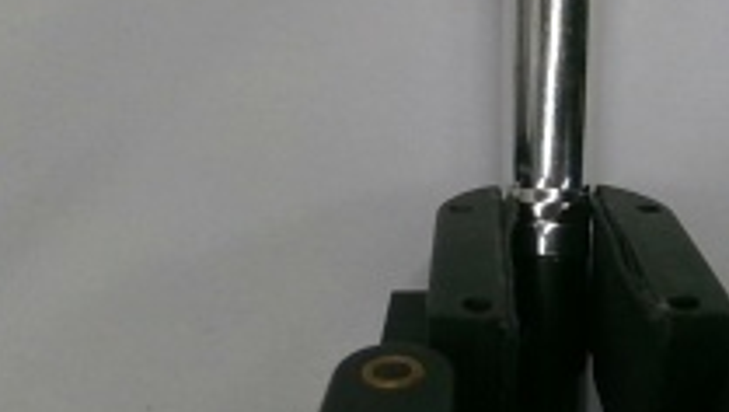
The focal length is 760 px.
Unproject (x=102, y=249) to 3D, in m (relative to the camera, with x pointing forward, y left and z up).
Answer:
(0.119, 0.038, -0.007)

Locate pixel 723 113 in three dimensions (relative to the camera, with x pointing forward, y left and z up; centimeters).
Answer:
(10.8, -5.4, 1.4)

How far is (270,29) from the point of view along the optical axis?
120mm

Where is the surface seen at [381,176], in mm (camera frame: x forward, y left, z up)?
(115, -3, 4)

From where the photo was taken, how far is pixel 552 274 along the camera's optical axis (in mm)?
89

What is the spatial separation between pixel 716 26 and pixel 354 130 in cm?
5.8

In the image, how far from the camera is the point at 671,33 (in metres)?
0.111

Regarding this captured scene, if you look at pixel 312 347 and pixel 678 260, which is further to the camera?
pixel 312 347

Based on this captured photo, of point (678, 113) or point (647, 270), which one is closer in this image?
point (647, 270)

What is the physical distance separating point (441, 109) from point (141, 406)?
0.203 feet

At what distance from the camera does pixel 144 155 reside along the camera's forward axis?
120 millimetres

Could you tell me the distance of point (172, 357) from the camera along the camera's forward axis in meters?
0.115

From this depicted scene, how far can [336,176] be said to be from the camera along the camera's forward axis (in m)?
0.116

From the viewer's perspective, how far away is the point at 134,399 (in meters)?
0.115

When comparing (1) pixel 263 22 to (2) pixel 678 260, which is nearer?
(2) pixel 678 260

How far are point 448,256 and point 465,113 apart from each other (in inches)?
1.52

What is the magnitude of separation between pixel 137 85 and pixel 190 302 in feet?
0.113

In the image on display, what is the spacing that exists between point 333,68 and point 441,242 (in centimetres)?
4.4

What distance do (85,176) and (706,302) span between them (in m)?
0.092

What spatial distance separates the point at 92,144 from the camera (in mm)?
122

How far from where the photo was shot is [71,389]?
0.117m
